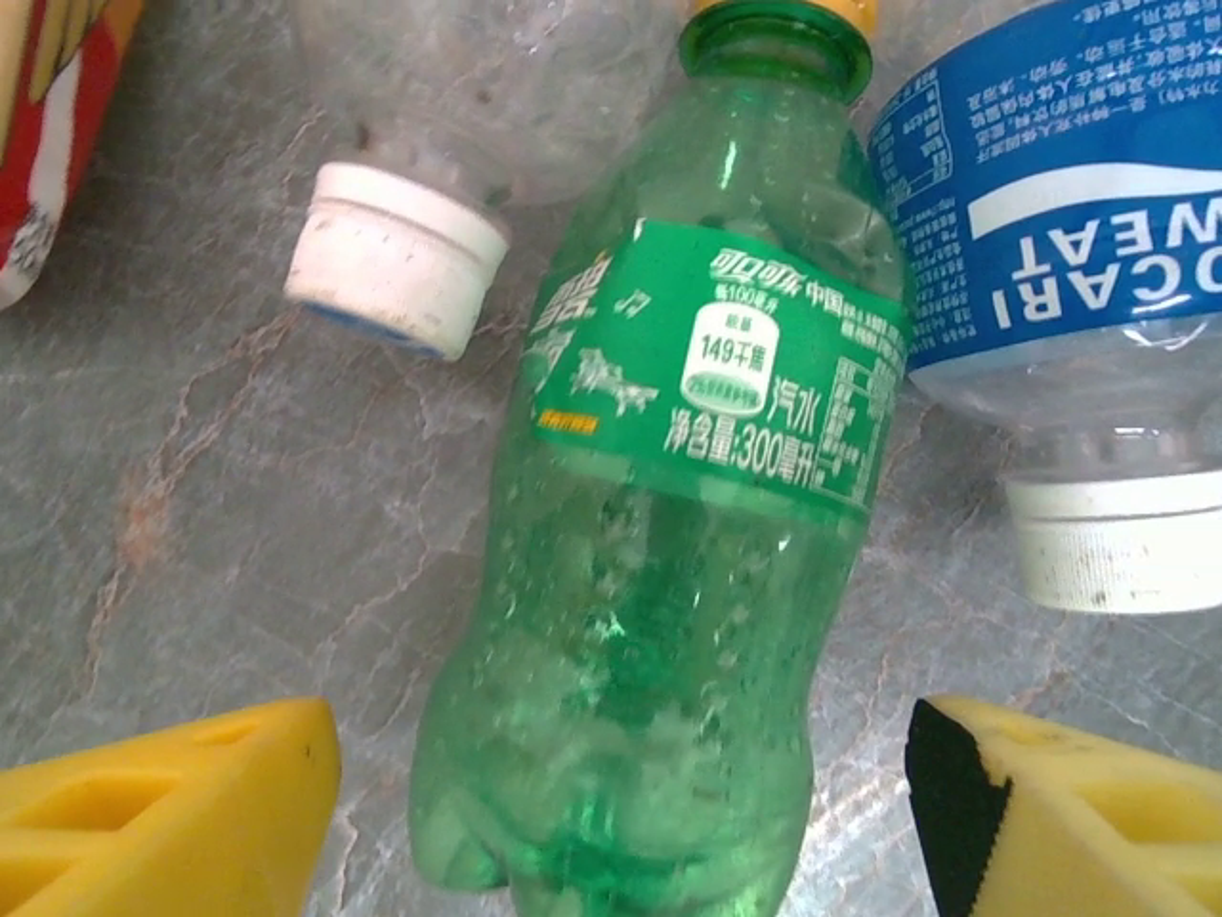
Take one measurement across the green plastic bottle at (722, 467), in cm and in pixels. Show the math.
Actual size ~ 5.5 cm
Edge pixels: (505, 420), (870, 500)
Size in pixels = sqrt((870 - 505)**2 + (500 - 420)**2) = 374 px
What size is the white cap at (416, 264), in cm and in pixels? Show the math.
Actual size ~ 2.8 cm
Edge pixels: (306, 221), (485, 292)
Size in pixels = sqrt((485 - 306)**2 + (292 - 221)**2) = 193 px
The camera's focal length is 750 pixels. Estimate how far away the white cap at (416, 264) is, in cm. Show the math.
Depth = focal length * actual size / size in pixels = 750 * 2.8 / 193 = 10.9 cm
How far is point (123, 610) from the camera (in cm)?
15.1
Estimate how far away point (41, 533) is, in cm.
15.2
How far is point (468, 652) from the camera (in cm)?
11.8
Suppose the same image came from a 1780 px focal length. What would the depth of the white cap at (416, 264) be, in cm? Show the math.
Depth = focal length * actual size / size in pixels = 1780 * 2.8 / 193 = 25.8 cm
